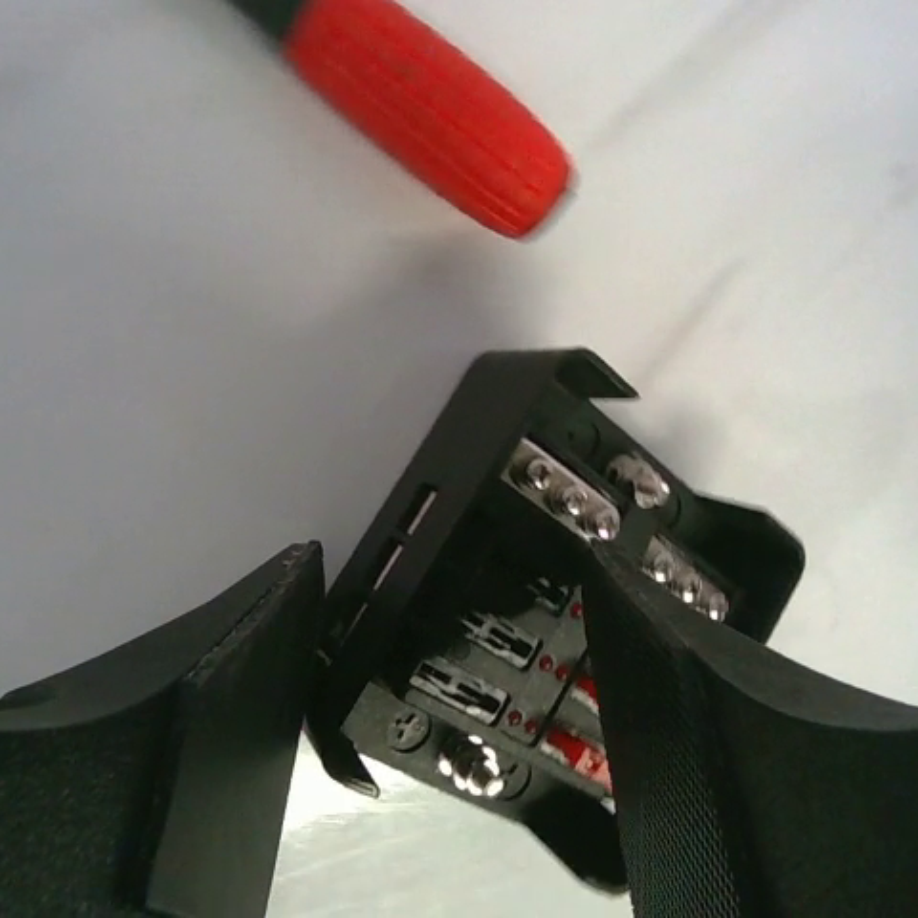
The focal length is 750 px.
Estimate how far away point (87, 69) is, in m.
0.126
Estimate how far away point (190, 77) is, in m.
0.132
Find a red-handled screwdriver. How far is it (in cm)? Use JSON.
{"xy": [423, 106], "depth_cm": 13.3}
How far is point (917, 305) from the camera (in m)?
0.230
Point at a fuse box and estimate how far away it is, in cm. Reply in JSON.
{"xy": [605, 517], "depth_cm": 15.0}
